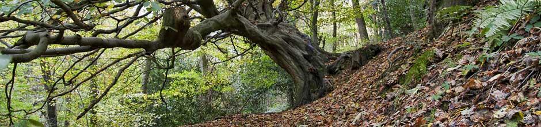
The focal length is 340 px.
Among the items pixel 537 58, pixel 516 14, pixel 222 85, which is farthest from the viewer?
pixel 222 85

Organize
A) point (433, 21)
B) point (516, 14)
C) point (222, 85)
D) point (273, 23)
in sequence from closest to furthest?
point (516, 14) < point (433, 21) < point (273, 23) < point (222, 85)

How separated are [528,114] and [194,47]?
3.28 meters

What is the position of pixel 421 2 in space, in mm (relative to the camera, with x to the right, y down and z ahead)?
(4218, -1695, 9414)

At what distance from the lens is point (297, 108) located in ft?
21.9

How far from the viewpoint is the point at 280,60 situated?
718cm

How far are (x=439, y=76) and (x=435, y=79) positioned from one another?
1.8 inches

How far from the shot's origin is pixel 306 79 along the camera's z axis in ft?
22.9

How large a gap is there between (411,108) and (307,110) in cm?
307

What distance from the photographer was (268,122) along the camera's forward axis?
6.22 metres

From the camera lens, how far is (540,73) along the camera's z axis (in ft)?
6.93

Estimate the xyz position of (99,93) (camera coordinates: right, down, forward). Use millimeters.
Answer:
(-5050, 874, 9945)

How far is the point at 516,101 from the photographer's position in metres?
1.99

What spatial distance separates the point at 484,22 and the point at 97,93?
1034cm

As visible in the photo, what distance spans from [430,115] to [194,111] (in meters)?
8.82

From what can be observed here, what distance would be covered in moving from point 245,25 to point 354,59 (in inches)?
90.6

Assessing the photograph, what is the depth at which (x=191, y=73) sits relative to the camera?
989cm

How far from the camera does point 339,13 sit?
9492 millimetres

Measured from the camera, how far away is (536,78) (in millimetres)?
2107

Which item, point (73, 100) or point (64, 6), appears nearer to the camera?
point (64, 6)

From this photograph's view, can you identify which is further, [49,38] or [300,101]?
[300,101]

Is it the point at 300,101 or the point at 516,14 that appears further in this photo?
the point at 300,101

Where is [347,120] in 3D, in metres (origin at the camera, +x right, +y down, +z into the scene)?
(0.86, 0.64, 3.75)
